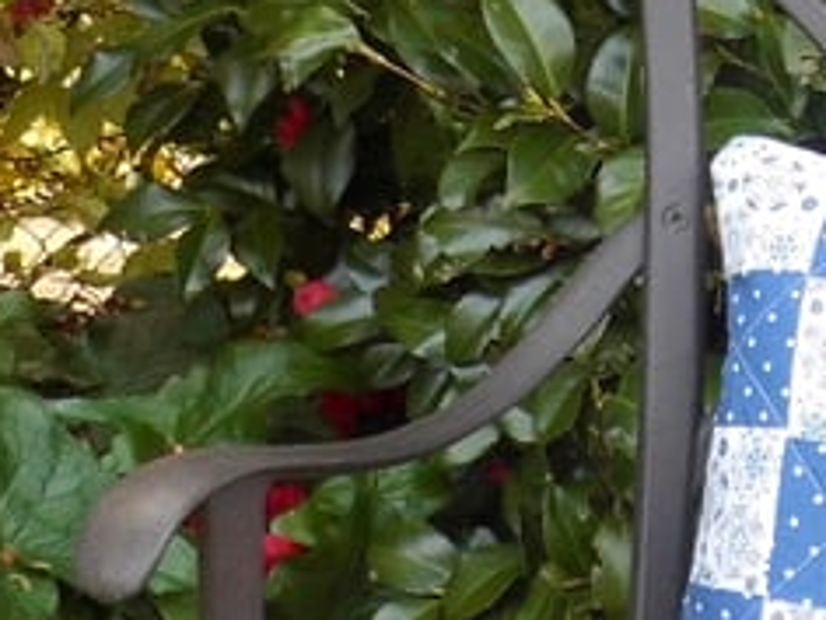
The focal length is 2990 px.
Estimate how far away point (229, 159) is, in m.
2.30
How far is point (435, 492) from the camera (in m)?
2.07
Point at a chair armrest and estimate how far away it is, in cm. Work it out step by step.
Location: (428, 436)
Endpoints: (78, 562), (638, 260)
Size in pixels = √((638 − 78)² + (562 − 260)²) = 636 px
Actual size ≈ 30.8 cm
Distance from the camera = focal length × actual size / size in pixels = 2990 × 30.8 / 636 = 144.8 cm
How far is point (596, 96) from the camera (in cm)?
191.4
